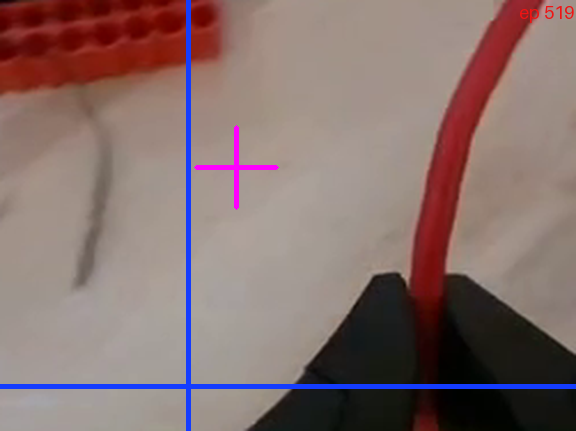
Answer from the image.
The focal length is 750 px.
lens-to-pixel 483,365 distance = 3 inches
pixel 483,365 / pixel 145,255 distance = 5 inches
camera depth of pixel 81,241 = 7 inches
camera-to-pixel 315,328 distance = 7 inches
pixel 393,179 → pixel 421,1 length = 2 inches
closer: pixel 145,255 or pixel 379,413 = pixel 379,413
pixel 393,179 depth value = 7 inches
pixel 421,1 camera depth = 8 inches
